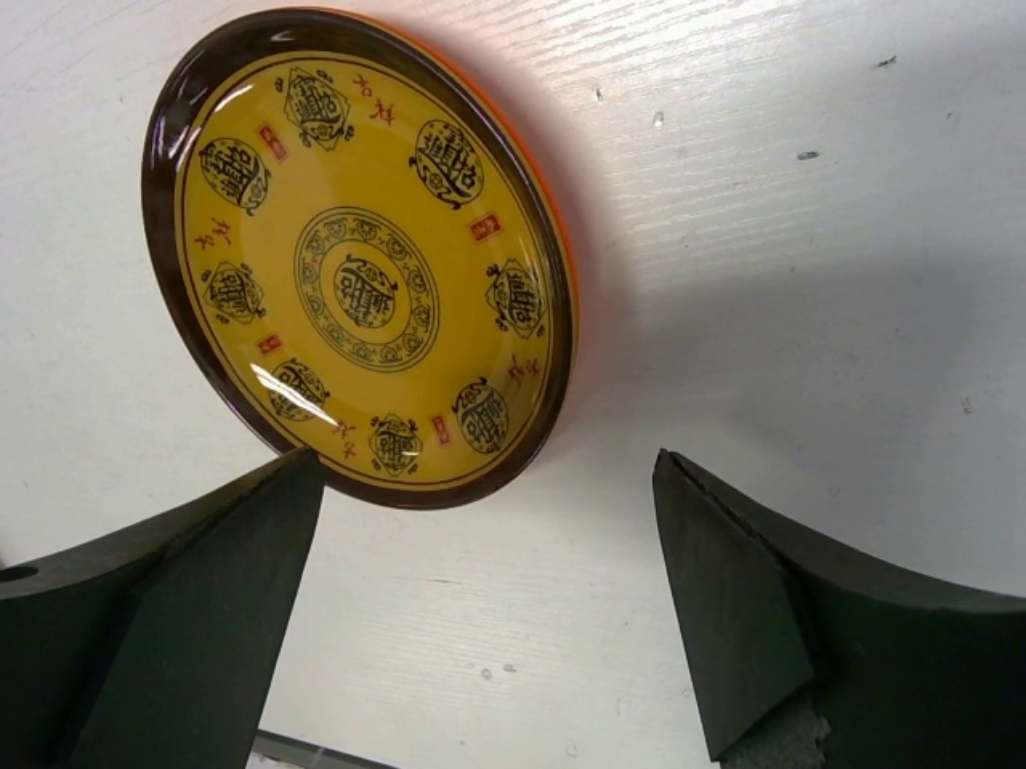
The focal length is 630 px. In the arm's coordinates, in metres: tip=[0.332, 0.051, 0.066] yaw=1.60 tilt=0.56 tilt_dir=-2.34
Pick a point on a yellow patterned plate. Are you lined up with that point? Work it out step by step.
Yellow patterned plate: at (361, 257)
Spot straight below the gripper: (539, 400)
Offset right in the picture ≈ -0.063 m
Offset up in the picture ≈ 0.031 m
Picture right, in the arm's axes = (cos(yaw), sin(yaw)) = (cos(1.60), sin(1.60)) = (-0.029, 1.000)
Picture up, in the arm's axes = (-sin(yaw), cos(yaw)) = (-1.000, -0.029)
Move = offset right × picture right + offset up × picture up = -0.063 × (-0.029, 1.000) + 0.031 × (-1.000, -0.029) = (-0.029, -0.064) m
Target = tip + move = (0.332, 0.051) + (-0.029, -0.064) = (0.303, -0.013) m
Length of the move = √((-0.029)² + (-0.064)²) = 0.070 m
Lined up (within 0.02 m)? 0.070 ≥ 0.02, so no
